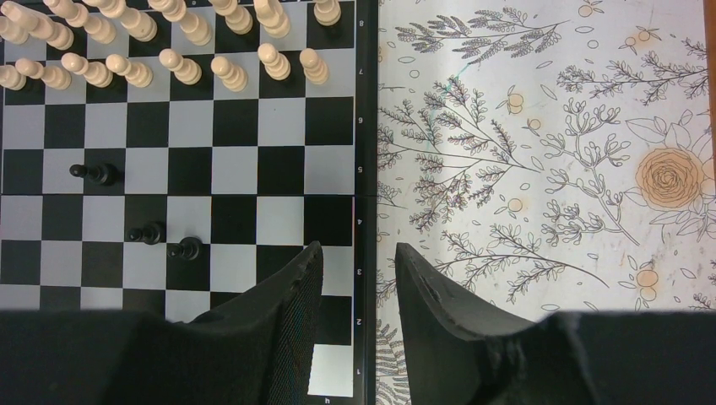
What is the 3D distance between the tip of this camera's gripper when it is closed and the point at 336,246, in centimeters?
8.7

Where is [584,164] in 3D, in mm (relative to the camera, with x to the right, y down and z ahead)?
(145, -27, 236)

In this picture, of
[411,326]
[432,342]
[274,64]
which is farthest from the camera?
[274,64]

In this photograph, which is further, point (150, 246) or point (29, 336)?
point (150, 246)

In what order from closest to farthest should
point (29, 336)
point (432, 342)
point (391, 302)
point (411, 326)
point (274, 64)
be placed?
1. point (29, 336)
2. point (432, 342)
3. point (411, 326)
4. point (274, 64)
5. point (391, 302)

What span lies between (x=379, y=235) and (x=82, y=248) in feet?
0.679

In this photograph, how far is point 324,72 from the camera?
0.756 feet

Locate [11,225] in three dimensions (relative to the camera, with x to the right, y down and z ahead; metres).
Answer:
(-0.250, 0.013, 0.258)

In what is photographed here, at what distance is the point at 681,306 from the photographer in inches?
8.99

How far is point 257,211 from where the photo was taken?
24.0 centimetres

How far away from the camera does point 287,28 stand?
0.775 ft

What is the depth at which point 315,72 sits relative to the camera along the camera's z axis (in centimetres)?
22.5

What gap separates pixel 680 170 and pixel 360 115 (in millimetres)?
207

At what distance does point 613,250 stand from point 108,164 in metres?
0.343

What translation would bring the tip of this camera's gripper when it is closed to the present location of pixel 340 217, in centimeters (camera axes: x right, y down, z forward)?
(-1.3, -1.2, 8.5)

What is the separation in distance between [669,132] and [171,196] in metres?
0.328

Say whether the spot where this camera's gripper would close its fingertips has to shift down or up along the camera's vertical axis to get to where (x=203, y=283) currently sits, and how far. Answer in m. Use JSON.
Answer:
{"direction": "down", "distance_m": 0.033}

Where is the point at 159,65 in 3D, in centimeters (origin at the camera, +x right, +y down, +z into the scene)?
(-13.9, -9.7, 24.9)

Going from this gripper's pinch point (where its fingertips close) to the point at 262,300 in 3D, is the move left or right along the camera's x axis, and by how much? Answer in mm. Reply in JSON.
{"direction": "left", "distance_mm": 23}

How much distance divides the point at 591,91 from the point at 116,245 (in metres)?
0.335

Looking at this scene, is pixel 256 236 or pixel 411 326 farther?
pixel 256 236

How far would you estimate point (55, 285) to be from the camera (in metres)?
0.253

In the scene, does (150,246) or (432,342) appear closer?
(432,342)

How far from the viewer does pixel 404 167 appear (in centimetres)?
24.8

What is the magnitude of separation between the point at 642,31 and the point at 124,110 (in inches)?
13.80

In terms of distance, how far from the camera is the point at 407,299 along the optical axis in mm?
108

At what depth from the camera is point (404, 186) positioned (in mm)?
247
